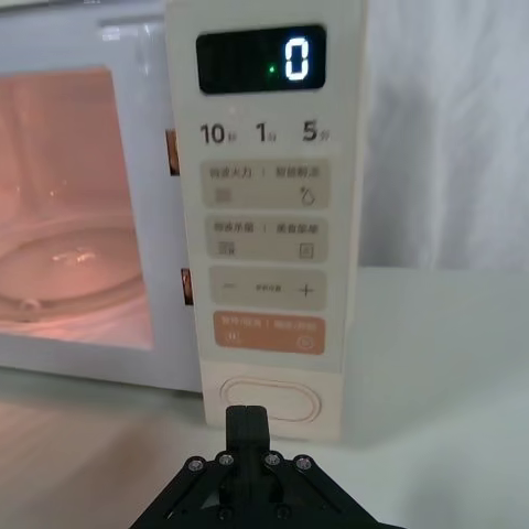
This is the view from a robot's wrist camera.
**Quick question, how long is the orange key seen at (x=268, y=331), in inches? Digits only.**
2.3

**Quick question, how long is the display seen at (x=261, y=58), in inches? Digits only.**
2.0

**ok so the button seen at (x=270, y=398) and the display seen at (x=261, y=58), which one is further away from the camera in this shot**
button

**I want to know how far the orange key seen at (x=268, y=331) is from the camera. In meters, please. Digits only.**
0.228

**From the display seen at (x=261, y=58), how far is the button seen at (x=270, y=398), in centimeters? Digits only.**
17.5

